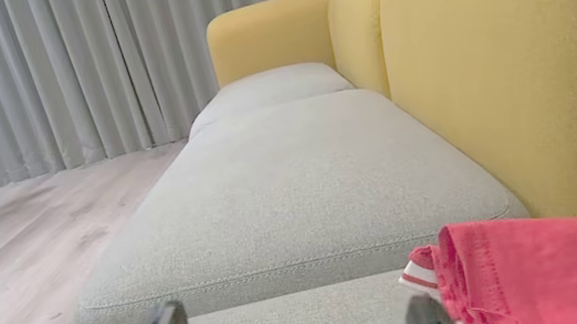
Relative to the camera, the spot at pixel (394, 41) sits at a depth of 1.39 m.
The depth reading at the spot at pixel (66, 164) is 3.76 m.
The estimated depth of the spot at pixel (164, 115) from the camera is 3.72 m.
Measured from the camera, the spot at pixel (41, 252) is 2.01 m away.
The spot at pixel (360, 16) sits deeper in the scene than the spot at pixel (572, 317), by 1.55 m.
